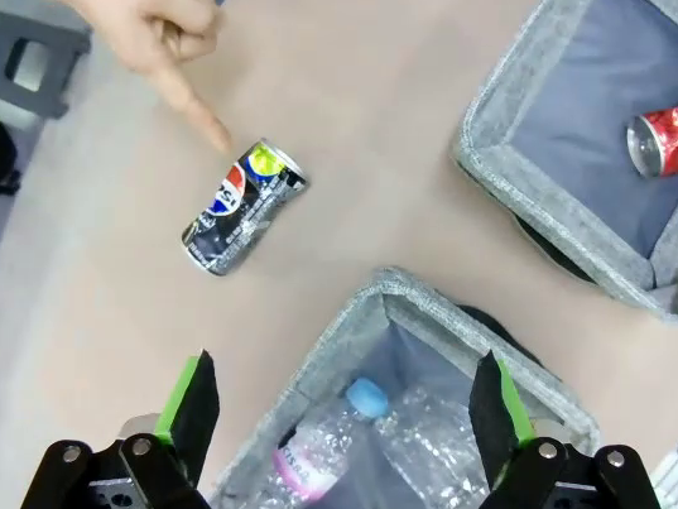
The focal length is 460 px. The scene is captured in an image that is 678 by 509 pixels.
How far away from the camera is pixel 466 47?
37.3 cm

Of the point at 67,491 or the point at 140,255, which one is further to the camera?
the point at 140,255

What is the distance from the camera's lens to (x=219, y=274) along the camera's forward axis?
37.7 cm

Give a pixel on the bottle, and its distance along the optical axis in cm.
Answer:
(321, 457), 37.0 cm

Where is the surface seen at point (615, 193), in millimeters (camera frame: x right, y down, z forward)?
(254, -55, 366)

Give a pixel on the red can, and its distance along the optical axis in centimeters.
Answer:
[676,134], 31.5 centimeters

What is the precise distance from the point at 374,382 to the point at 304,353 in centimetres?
6.8

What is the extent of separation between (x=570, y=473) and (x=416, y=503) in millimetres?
339

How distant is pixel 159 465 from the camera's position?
0.091 m

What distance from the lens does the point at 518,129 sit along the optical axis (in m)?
0.375

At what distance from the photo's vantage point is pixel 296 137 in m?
0.393

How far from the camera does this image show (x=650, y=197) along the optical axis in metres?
0.361

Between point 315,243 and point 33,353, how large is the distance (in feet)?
1.132

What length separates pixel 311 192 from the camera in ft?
1.296

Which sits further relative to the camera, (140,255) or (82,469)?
(140,255)

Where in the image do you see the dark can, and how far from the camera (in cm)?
(244, 206), 35.9 cm

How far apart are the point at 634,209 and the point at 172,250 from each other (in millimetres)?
434

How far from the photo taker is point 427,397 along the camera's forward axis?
0.377 m

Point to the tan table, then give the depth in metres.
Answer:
[77,363], 0.423 metres

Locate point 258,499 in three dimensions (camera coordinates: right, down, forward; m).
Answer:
(-0.073, 0.232, 0.386)
